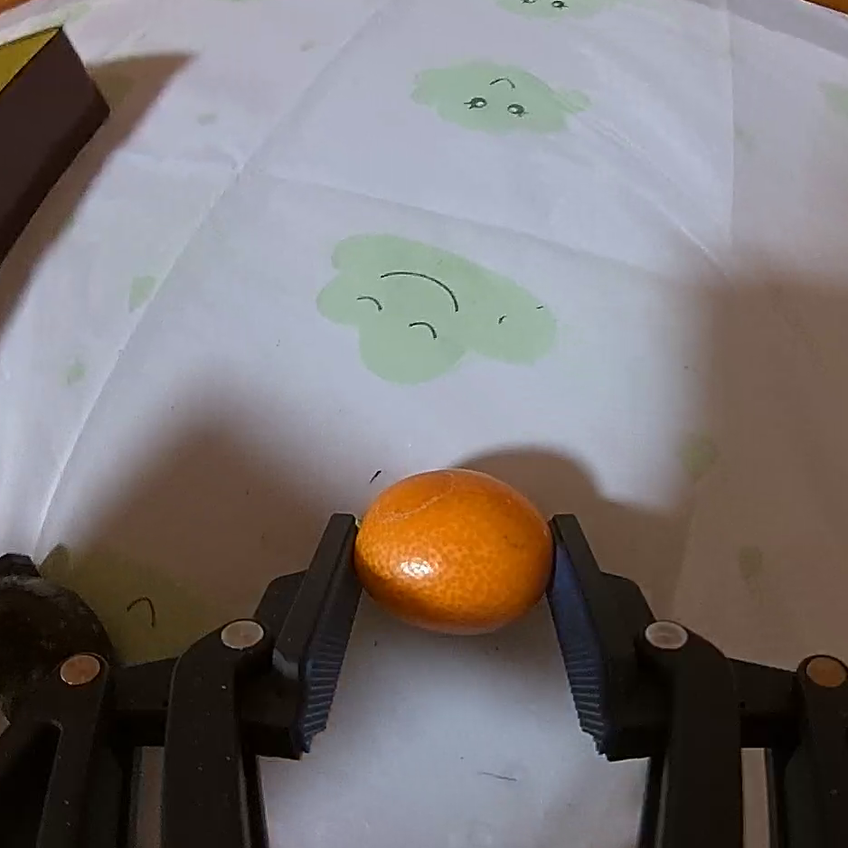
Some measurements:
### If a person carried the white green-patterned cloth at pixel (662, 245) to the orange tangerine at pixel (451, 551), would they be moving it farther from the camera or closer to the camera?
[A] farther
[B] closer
B

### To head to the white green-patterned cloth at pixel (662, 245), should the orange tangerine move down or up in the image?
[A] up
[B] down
A

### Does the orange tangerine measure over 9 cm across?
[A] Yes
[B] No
B

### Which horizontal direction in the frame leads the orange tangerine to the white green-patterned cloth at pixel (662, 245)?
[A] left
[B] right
B

